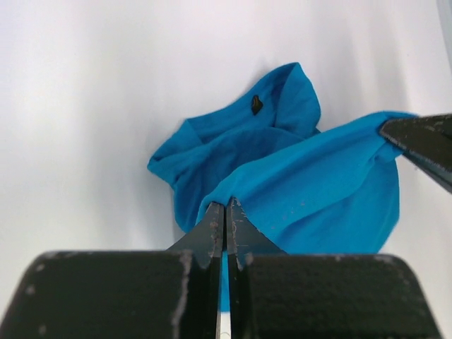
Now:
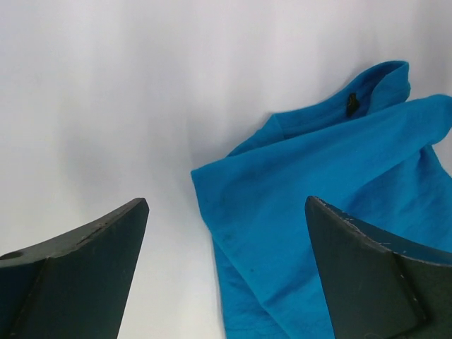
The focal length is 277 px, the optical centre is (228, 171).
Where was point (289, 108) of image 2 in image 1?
[200, 113]
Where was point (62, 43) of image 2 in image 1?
out of view
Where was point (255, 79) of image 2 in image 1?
[167, 92]
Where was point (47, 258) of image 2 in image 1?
on the gripper
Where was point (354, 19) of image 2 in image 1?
[249, 35]
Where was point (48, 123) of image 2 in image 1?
out of view
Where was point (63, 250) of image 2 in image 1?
on the gripper
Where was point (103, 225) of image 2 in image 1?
on the gripper
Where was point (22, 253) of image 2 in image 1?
on the gripper
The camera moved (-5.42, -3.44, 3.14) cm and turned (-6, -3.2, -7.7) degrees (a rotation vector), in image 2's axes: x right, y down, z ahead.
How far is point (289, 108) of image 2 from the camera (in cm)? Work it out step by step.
Same point in image 1: (200, 113)
Lens distortion: small
With the camera's turn undone = (200, 113) rotated by (6, 3.2, 7.7) degrees = (225, 80)
Parallax in x = 225 - 289 = -64 px
Pixels from centre = 225 - 228 = -3 px
Depth = (focal length · move right - pixels from centre · move ahead) / parallax = (277 · (-5.42) - (-3) · 3.14) / (-64) = (-1501.34 - (-9.42)) / (-64) = -1491.92 / (-64) = 23.3 cm
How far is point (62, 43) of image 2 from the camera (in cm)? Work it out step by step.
Same point in image 1: out of view, so can't triangulate
Depth by eye ≈ 19.3 cm
